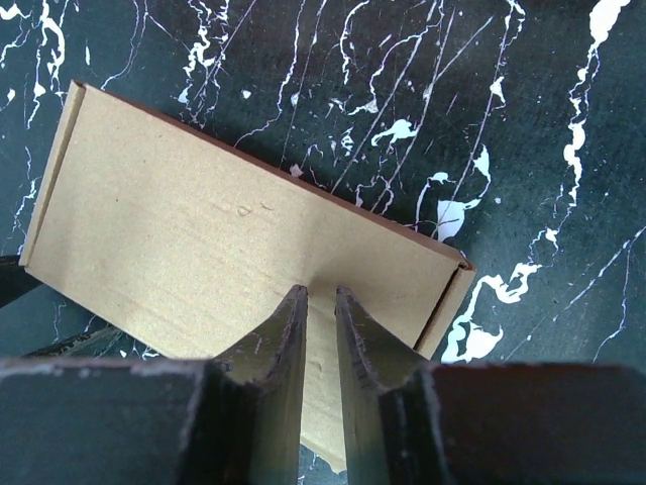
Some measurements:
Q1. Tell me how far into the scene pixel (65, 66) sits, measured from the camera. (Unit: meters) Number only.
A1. 0.23

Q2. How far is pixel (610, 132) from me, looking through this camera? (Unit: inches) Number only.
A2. 7

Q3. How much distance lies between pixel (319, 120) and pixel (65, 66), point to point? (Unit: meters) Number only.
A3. 0.16

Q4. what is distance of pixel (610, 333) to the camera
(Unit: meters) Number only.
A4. 0.18

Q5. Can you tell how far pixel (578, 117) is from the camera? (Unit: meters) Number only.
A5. 0.17

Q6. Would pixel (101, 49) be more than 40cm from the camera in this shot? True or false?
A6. false

